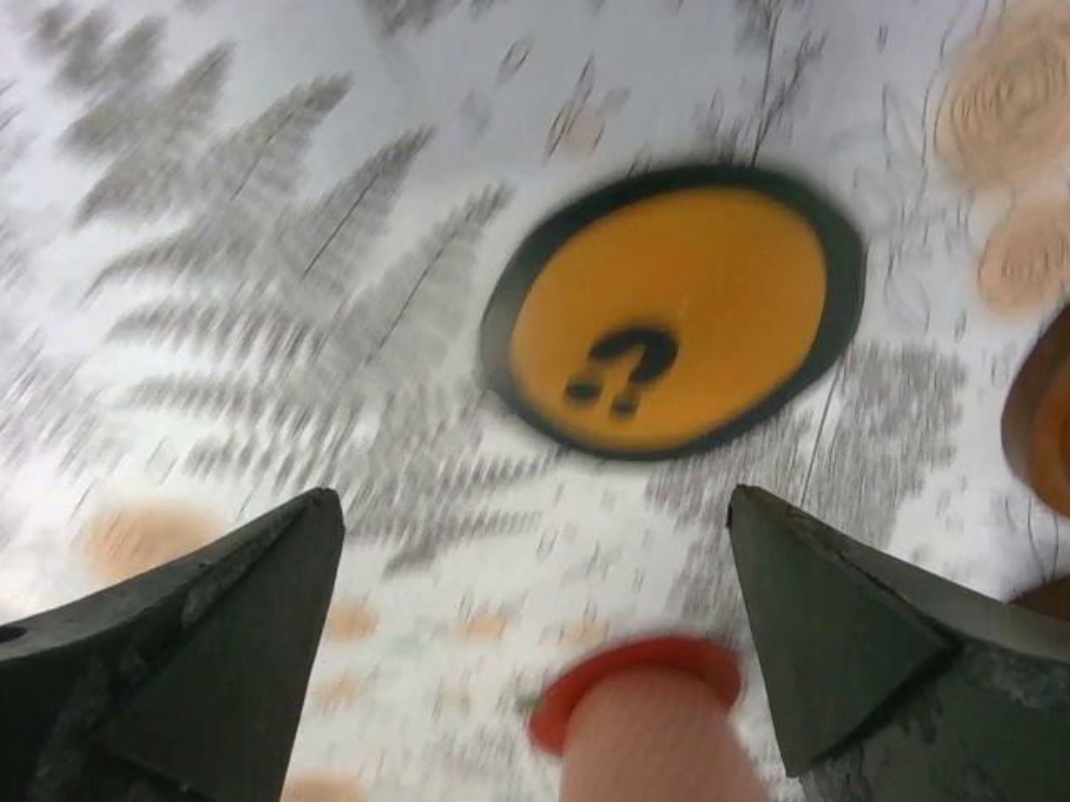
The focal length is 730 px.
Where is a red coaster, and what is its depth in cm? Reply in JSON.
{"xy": [637, 669], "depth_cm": 25.7}
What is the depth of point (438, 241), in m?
0.154
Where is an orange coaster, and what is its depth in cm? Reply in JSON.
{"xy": [674, 309], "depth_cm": 16.9}
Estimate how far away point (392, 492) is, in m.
0.196
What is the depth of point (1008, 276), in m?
0.174
